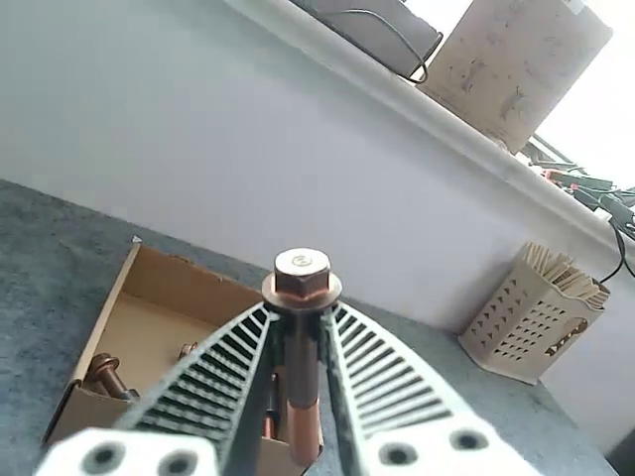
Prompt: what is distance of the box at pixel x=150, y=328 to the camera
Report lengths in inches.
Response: 14.1 in

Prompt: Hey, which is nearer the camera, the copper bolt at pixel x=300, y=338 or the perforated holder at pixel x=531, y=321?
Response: the copper bolt

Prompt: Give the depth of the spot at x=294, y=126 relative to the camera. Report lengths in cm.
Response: 46.0 cm

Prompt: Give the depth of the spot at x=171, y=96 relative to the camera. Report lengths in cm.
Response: 41.8 cm

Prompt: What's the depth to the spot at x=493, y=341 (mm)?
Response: 604 mm

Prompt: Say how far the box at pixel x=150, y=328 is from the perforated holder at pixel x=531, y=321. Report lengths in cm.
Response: 45.9 cm

